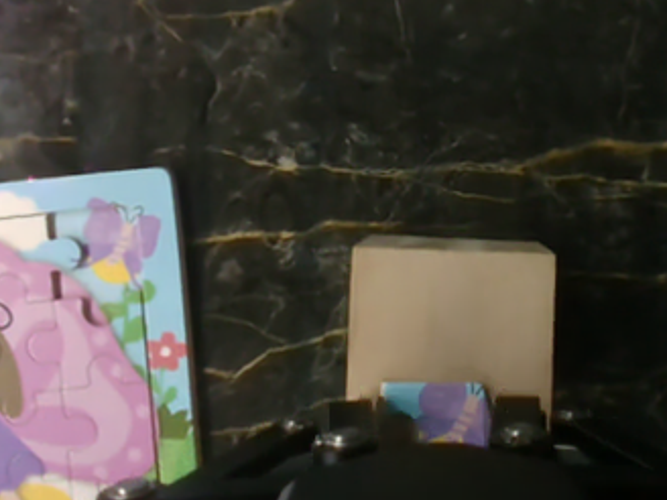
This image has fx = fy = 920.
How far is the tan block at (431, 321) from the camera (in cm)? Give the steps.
Actual span ~ 5.7 cm
Opposite edges: (351, 317), (552, 327)
Span in pixels = sqrt((552 - 351)**2 + (327 - 317)**2) = 201 px
Distance = focal length * actual span / span in pixels = 920 * 5.7 / 201 = 26.1 cm
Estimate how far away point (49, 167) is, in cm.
32.2
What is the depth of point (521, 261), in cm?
25.9
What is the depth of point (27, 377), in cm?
31.5
